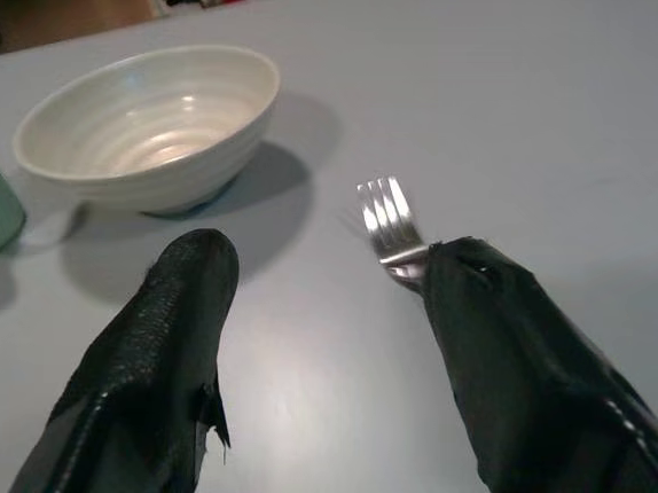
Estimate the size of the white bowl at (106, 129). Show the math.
True span ≈ 14.6 cm
Edges: (18, 129), (265, 129)
Span in the image = 265 - 18 = 247 px
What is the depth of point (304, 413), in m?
0.181
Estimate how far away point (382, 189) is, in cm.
27.0
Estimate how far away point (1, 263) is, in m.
0.280
